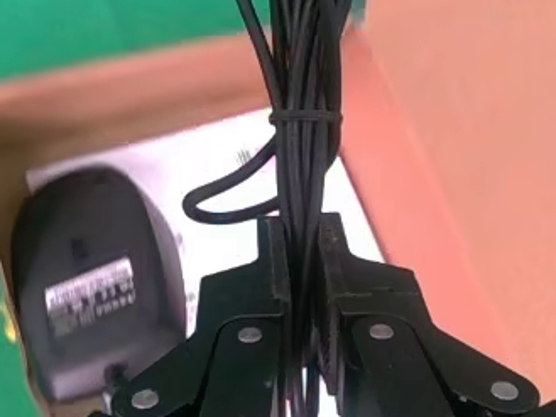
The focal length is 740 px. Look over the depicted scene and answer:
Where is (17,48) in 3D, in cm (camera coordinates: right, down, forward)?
(-11.9, -7.3, 33.4)

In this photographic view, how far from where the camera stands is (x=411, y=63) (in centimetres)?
33.4

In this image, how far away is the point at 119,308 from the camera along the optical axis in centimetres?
27.5

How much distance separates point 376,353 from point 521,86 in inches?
10.73

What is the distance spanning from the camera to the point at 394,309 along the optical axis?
4.82 inches

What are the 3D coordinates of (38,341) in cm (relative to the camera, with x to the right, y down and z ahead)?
(-8.8, 4.9, 26.5)

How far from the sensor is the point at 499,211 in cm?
33.0

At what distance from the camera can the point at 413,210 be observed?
0.335 meters

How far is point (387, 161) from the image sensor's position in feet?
1.106

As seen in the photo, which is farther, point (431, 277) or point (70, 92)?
point (431, 277)

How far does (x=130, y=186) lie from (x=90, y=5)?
10.7 centimetres

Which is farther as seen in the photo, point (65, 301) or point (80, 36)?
point (80, 36)

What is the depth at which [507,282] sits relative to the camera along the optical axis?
32.4cm

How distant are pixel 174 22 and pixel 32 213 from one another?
128mm

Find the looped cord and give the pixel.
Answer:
(294,22)

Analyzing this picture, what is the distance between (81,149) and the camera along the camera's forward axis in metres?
0.323

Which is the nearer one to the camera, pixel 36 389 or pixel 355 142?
pixel 36 389

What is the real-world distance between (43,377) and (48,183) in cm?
8.4
